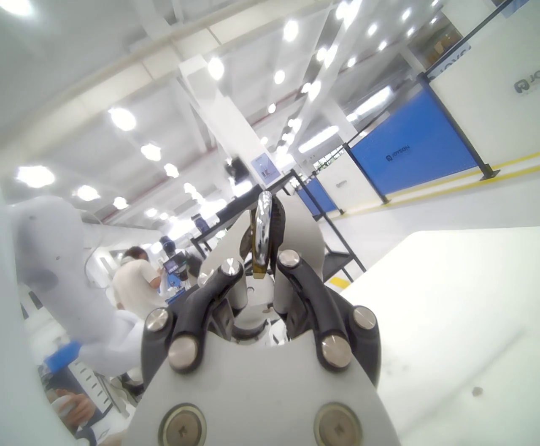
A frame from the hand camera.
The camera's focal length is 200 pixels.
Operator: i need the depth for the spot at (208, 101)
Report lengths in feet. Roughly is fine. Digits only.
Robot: 11
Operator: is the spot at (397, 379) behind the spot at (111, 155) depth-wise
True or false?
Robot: False.
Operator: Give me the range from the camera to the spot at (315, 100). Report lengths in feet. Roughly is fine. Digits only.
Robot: 17
